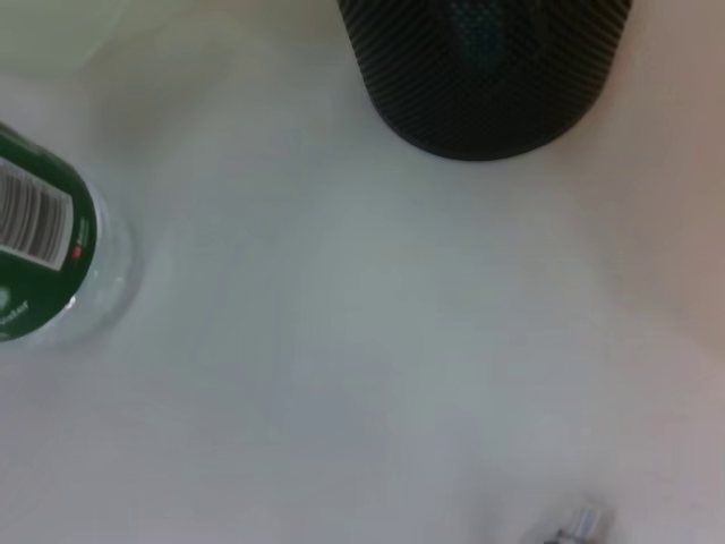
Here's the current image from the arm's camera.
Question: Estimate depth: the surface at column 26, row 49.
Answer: 254 mm

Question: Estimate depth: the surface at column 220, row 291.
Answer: 221 mm

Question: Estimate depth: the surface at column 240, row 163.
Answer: 230 mm

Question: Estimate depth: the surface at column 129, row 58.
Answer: 246 mm

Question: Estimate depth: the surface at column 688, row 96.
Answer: 210 mm

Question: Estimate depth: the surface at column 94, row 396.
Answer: 220 mm

